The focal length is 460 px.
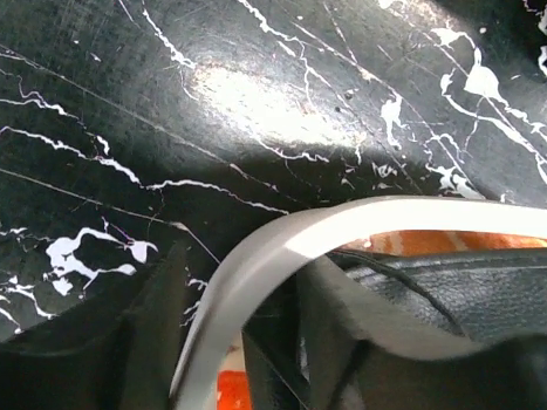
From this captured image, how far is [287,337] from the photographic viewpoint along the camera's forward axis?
0.140m

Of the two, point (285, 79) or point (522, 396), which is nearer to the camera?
point (522, 396)

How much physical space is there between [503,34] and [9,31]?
20.8 cm

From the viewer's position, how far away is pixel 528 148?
0.234 metres

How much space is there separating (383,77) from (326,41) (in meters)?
0.031

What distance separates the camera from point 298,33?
18.5 cm

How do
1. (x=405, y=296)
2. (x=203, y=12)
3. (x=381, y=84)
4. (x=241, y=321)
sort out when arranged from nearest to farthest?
(x=241, y=321), (x=405, y=296), (x=203, y=12), (x=381, y=84)

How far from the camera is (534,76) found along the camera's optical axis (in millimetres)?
224

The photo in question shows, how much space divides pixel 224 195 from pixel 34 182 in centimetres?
7.5

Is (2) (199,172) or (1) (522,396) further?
(2) (199,172)

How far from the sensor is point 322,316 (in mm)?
108

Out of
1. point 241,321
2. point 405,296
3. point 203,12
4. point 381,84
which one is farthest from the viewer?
point 381,84

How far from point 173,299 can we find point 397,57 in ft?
0.464

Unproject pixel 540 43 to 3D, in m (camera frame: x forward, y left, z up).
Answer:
(0.221, -0.126, 0.076)

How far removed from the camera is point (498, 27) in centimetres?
21.2

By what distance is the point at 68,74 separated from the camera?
16.3cm

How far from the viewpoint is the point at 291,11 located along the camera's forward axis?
0.182 m

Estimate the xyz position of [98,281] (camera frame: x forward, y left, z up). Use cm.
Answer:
(18.6, 7.2, -3.2)

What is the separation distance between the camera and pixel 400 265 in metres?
0.143

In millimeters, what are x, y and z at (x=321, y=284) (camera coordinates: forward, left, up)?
(112, -11, -19)

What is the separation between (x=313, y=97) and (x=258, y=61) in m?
0.028

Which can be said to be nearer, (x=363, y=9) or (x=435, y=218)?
(x=435, y=218)
